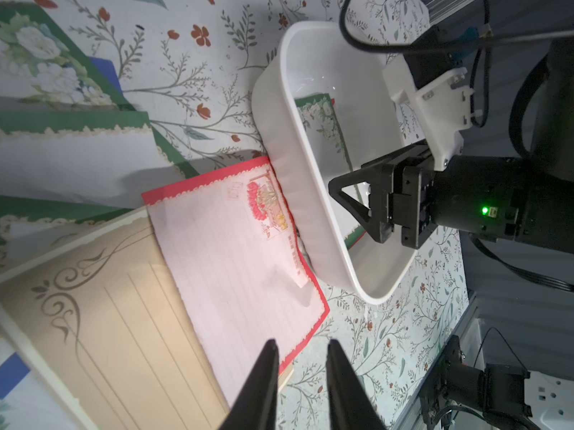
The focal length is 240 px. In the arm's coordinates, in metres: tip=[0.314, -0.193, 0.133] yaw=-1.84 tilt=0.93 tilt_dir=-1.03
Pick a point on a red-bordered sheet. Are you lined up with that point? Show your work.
Red-bordered sheet: pixel (232, 253)
Where the gripper would land, going straight down: (202, 308)
Error right in the picture ≈ 0.022 m
Error up in the picture ≈ 0.036 m
Picture right, in the arm's axes = (cos(yaw), sin(yaw)) = (cos(-1.84), sin(-1.84)) = (-0.266, -0.964)
Picture up, in the arm's axes = (-sin(yaw), cos(yaw)) = (0.964, -0.266)
Move = error right × picture right + error up × picture up = 0.022 × (-0.266, -0.964) + 0.036 × (0.964, -0.266) = (0.029, -0.031) m
New position = tip + move = (0.314, -0.193) + (0.029, -0.031) = (0.343, -0.224) m
Length of the move = √(0.029² + (-0.031)²) = 0.042 m
Lined up (within 0.02 m)? 0.042 ≥ 0.02, so no
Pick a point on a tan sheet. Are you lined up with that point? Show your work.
Tan sheet: pixel (106, 316)
Where the gripper would land, going straight down: (202, 308)
Error right in the picture ≈ -0.054 m
Error up in the picture ≈ 0.004 m
Picture right, in the arm's axes = (cos(yaw), sin(yaw)) = (cos(-1.84), sin(-1.84)) = (-0.266, -0.964)
Picture up, in the arm's axes = (-sin(yaw), cos(yaw)) = (0.964, -0.266)
Move = error right × picture right + error up × picture up = -0.054 × (-0.266, -0.964) + 0.004 × (0.964, -0.266) = (0.018, 0.051) m
New position = tip + move = (0.314, -0.193) + (0.018, 0.051) = (0.332, -0.142) m
Length of the move = √(0.018² + 0.051²) = 0.054 m
Lined up (within 0.02 m)? 0.054 ≥ 0.02, so no
